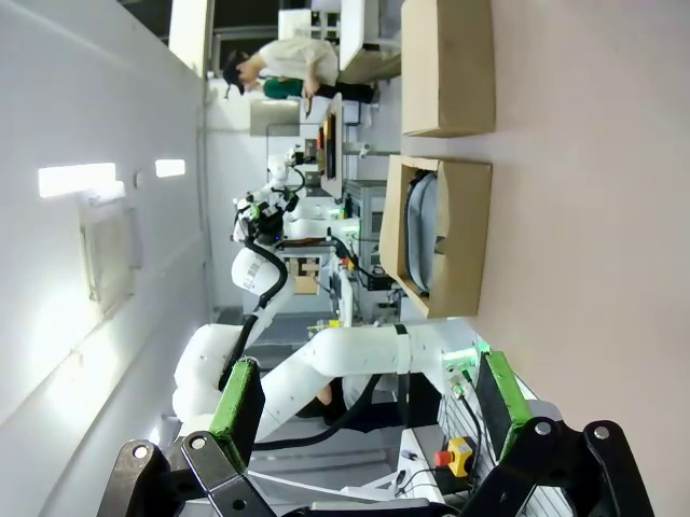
Input: Which one's nearer, point (115, 220) or the glowing white wall panel at (81, 180)?
Output: glowing white wall panel at (81, 180)
Input: From the camera's point of view, how much farther is point (121, 198) than point (78, 139)? Give it in m. A rough figure will do.
Output: 0.7
Input: Tell me the distance from the viewpoint to point (11, 218). Give it in m. A rough figure will do.
Output: 1.5
Input: Looking at this photo, would you say point (579, 461) is nearer to the camera than point (500, 218)?
Output: yes
Input: Give me the range from the camera to point (584, 395). Give it in m. A rough figure will do.
Output: 0.3
